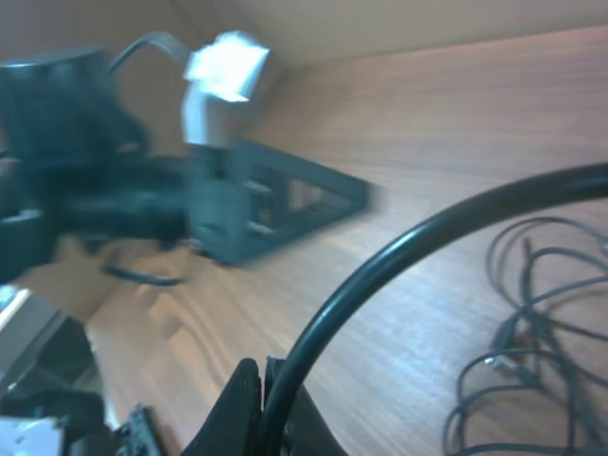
Tell me the depth offset from the spot at [257, 210] to the spot at [172, 164]. Answer: 4 centimeters
Is it the case that the spot at [240, 42] lies farther from the camera than the spot at [167, 421]? Yes or no? Answer: No
Along the viewing direction, how far away is the spot at [215, 22]? Answer: 90 centimeters
Calculate the distance from the spot at [414, 370] to the spot at [167, 421]. Answer: 36 centimeters
How far is the spot at [414, 370] from where the picture was taken? Answer: 40 centimeters
How far back from the lens is the spot at [550, 31]? Answer: 56 centimeters
How far apart are the spot at [240, 42] and the spot at [550, 31] in real space, point to point? Answer: 50 centimeters
